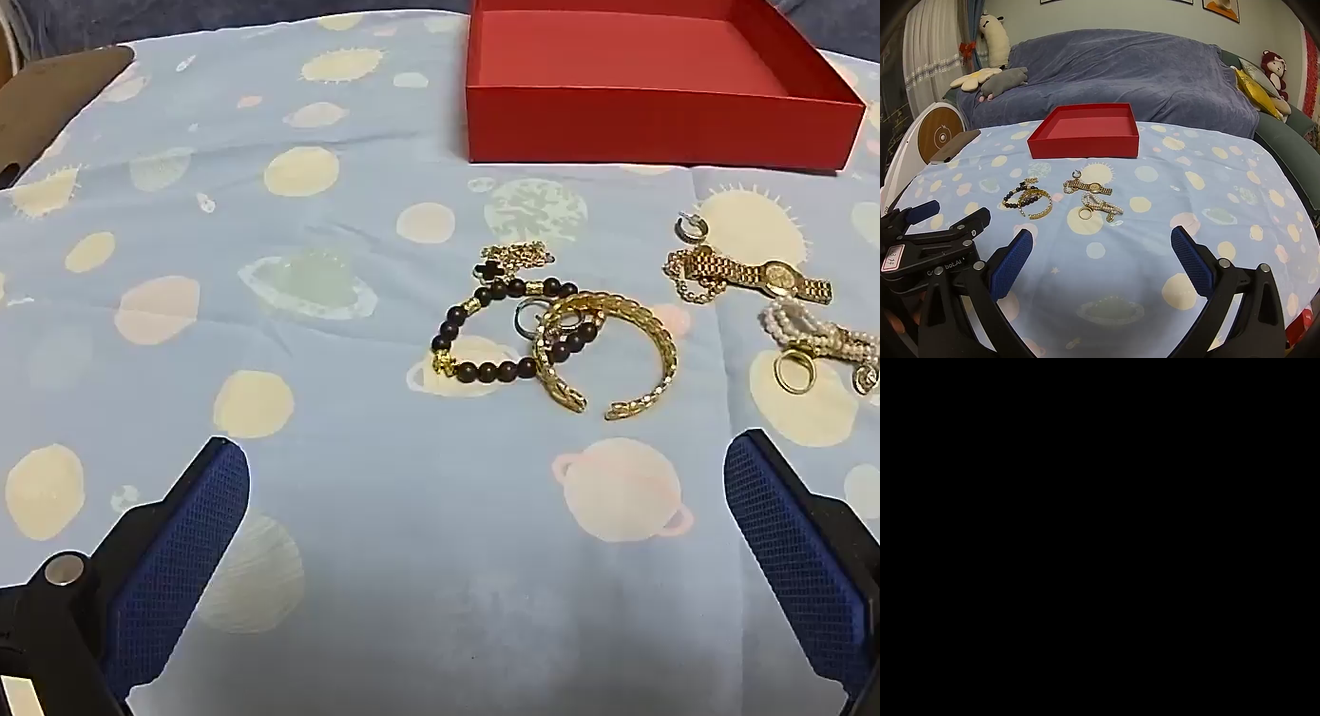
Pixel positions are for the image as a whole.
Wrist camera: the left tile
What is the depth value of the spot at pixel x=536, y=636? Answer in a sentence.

Looking through the camera, the spot at pixel x=536, y=636 is about 17.5 cm away.

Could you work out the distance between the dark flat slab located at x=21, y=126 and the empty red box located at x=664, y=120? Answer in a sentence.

Between the dark flat slab located at x=21, y=126 and the empty red box located at x=664, y=120, the distance is 48.8 cm.

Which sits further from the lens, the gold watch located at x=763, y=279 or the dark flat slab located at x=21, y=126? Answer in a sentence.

Between the dark flat slab located at x=21, y=126 and the gold watch located at x=763, y=279, the object deeper in the scene is the dark flat slab.

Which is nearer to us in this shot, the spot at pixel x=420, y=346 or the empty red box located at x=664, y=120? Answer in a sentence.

Between the spot at pixel x=420, y=346 and the empty red box located at x=664, y=120, the one that comes first in depth is the spot at pixel x=420, y=346.

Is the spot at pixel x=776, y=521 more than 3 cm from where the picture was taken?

yes

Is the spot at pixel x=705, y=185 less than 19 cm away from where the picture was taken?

no

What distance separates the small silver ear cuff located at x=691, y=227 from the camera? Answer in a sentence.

The distance from the camera to the small silver ear cuff located at x=691, y=227 is 27.9 cm.

